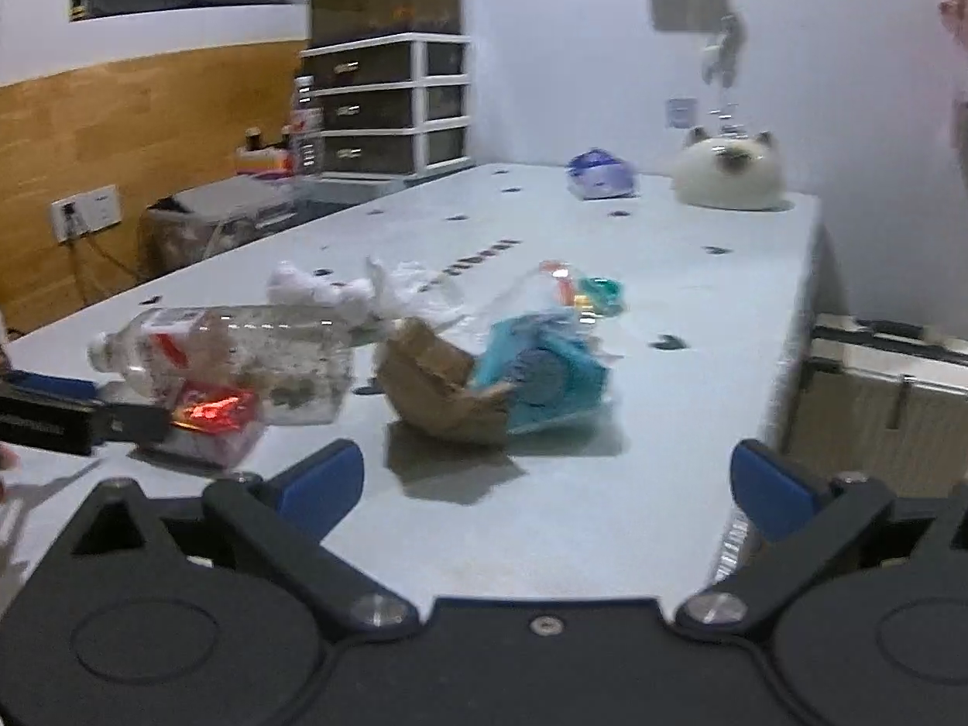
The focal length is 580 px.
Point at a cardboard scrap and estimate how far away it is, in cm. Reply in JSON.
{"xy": [439, 385], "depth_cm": 29.0}
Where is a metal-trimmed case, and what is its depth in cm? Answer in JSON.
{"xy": [896, 399], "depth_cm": 78.3}
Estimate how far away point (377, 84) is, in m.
1.049
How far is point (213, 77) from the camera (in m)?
1.149
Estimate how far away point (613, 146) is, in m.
1.115
